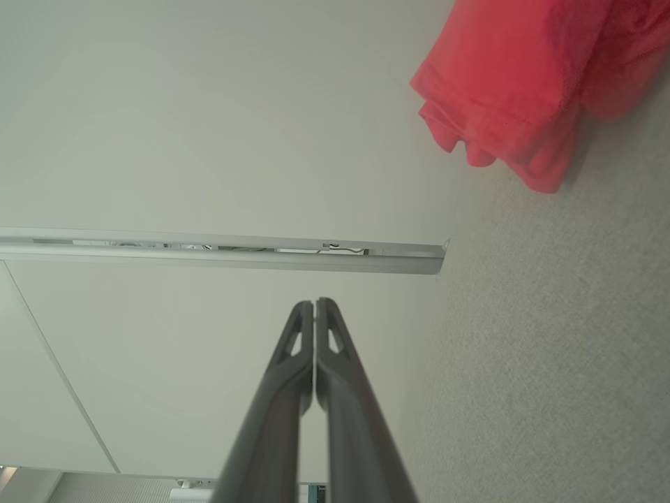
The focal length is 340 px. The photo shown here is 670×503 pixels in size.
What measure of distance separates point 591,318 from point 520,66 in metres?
0.128

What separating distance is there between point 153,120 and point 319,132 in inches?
11.70

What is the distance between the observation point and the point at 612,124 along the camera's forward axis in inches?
7.03

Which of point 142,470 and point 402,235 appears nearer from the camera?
point 402,235

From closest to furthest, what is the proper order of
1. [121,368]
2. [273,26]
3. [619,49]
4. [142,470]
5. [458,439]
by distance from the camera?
1. [619,49]
2. [458,439]
3. [273,26]
4. [121,368]
5. [142,470]

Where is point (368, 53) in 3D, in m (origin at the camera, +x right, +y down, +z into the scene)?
(0.052, -0.313, 0.575)

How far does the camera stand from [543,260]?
0.734 ft

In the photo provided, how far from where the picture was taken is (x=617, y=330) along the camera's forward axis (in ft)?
0.536

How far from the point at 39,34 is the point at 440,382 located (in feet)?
2.675

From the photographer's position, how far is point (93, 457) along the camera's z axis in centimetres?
102.3

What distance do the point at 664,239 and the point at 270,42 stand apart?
582 millimetres

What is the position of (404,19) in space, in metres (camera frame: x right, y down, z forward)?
(0.105, -0.352, 0.554)

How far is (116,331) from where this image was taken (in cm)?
80.7

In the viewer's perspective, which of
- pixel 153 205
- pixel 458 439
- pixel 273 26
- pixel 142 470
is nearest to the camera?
pixel 458 439

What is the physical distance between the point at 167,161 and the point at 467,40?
59.6 cm

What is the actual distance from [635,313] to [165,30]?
0.684m

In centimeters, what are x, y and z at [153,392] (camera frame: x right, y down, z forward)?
(-51.0, 39.7, 90.8)

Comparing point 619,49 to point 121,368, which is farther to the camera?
point 121,368

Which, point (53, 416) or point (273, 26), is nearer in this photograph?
point (273, 26)

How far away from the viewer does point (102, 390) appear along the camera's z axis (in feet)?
2.965

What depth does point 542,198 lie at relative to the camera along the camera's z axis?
233 mm

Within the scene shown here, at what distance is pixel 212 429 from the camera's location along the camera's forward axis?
0.983 metres

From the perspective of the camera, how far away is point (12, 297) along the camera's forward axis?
750mm
